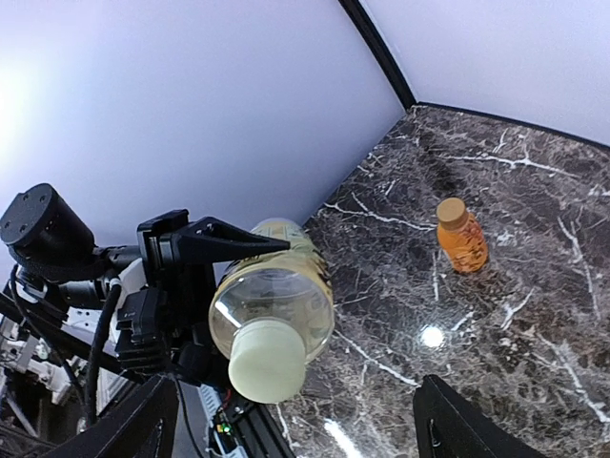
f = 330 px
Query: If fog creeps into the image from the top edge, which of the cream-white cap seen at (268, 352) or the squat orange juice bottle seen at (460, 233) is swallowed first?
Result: the squat orange juice bottle
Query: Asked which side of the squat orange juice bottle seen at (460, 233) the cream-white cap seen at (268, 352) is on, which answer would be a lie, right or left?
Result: right
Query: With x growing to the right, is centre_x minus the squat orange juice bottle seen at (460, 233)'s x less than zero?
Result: yes
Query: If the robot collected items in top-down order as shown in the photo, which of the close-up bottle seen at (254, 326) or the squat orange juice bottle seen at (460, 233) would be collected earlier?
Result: the squat orange juice bottle
